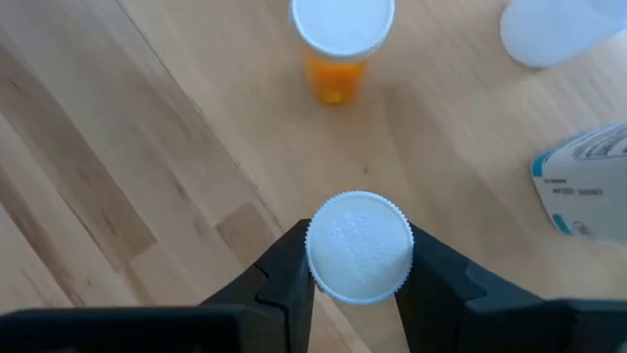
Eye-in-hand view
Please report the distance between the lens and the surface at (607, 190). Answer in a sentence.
It's about 106mm away.

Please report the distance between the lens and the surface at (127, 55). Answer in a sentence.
It's about 298mm away.

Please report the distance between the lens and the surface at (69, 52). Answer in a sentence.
It's about 298mm away.

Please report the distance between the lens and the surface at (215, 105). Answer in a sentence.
It's about 148mm away.

